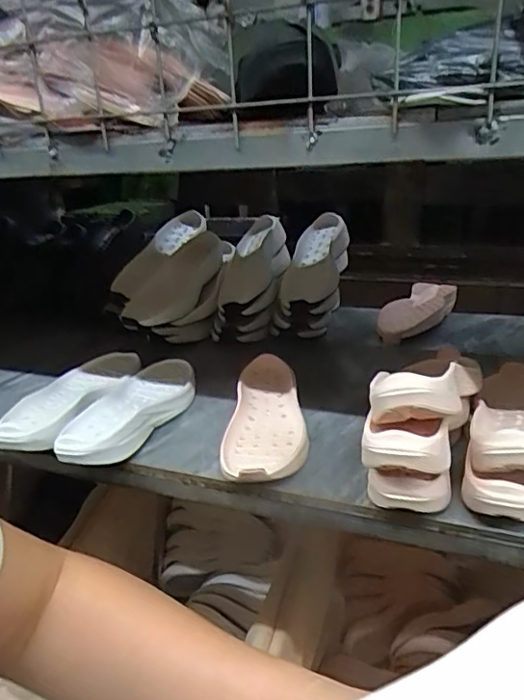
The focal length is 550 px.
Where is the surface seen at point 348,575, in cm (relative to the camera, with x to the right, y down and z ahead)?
(21.7, 56.5, 137.1)

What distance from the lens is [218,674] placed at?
1.035ft

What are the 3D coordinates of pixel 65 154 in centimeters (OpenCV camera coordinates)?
(-20.2, -20.0, 55.9)

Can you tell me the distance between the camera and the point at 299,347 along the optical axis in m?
1.033

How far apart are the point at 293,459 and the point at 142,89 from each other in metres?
0.426

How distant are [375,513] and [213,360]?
0.524 m

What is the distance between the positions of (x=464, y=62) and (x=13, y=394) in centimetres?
83.4

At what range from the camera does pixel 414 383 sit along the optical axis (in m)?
0.501

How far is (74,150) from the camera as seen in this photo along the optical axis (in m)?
0.551

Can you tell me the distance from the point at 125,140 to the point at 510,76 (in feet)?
1.115

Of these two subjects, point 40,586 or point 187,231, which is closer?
point 40,586

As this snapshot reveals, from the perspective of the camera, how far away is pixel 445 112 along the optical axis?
415mm

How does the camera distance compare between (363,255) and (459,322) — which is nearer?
(459,322)

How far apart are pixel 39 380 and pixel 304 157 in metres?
0.690

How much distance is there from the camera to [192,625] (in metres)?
0.341

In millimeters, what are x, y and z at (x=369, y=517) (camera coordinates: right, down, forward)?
(116, 180, 588)

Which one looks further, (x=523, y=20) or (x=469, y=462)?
(x=469, y=462)

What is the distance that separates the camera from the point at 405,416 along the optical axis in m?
0.530

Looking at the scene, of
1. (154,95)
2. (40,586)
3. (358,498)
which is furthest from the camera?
(358,498)

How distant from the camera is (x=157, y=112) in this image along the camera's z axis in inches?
20.50

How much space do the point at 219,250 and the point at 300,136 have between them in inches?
29.11

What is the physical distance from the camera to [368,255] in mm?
2454

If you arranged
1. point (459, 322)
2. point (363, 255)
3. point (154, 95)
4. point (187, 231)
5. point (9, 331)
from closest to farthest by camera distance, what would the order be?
point (154, 95), point (459, 322), point (187, 231), point (9, 331), point (363, 255)
